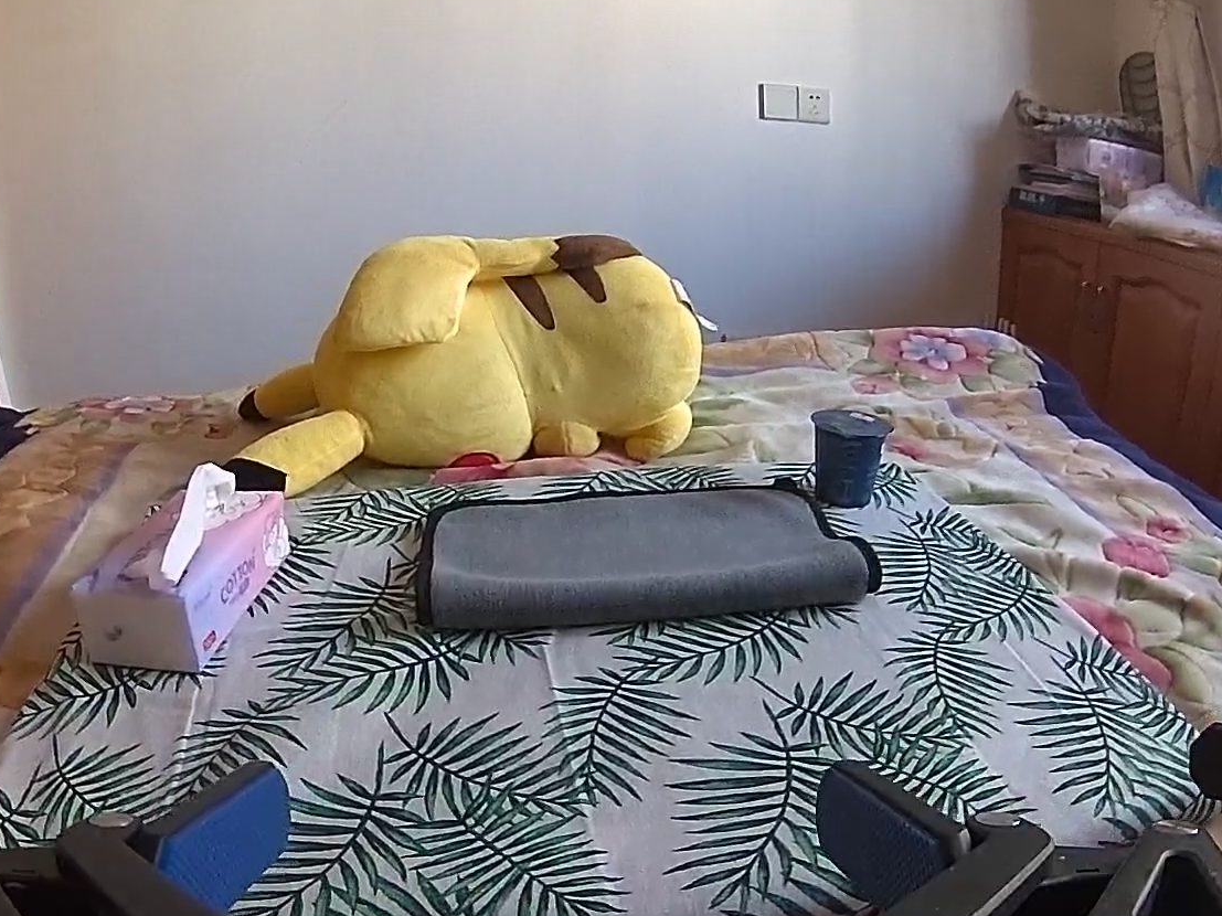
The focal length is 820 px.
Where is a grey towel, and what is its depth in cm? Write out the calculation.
Position in the image: (744, 547)
Edges: (418, 571), (864, 542)
Size in pixels = √((864 - 418)² + (571 - 542)²) = 447 px
Physical size ≈ 29.1 cm
Distance from the camera = focal length · physical size / size in pixels = 820 · 29.1 / 447 = 53.4 cm
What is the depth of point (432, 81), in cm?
146.7
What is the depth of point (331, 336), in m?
0.705
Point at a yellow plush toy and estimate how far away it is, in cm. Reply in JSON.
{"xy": [455, 349], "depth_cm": 73.1}
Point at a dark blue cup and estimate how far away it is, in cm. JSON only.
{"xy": [848, 438], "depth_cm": 60.9}
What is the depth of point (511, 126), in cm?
153.7
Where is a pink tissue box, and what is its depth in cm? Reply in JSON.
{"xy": [130, 622], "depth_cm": 43.9}
